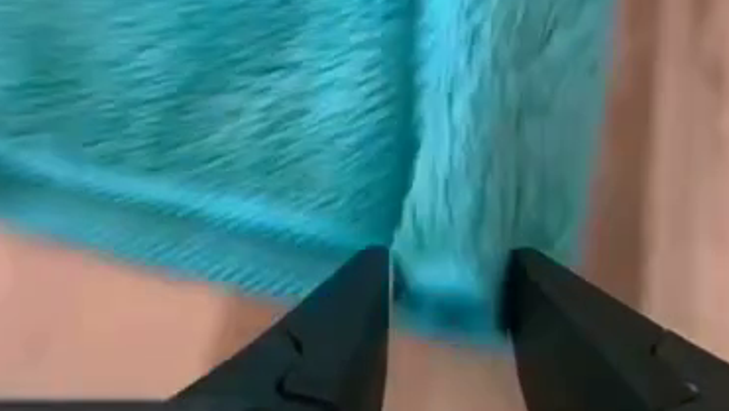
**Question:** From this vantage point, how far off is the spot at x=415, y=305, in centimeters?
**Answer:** The spot at x=415, y=305 sits about 11.9 cm away.

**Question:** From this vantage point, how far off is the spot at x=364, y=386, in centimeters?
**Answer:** The spot at x=364, y=386 sits about 7.4 cm away.

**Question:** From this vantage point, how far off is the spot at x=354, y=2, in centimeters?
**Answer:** The spot at x=354, y=2 sits about 13.5 cm away.

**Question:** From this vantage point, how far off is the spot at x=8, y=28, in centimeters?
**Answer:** The spot at x=8, y=28 sits about 13.0 cm away.

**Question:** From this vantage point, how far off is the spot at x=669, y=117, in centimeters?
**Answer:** The spot at x=669, y=117 sits about 14.1 cm away.

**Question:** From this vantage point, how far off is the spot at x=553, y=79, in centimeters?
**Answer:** The spot at x=553, y=79 sits about 12.8 cm away.

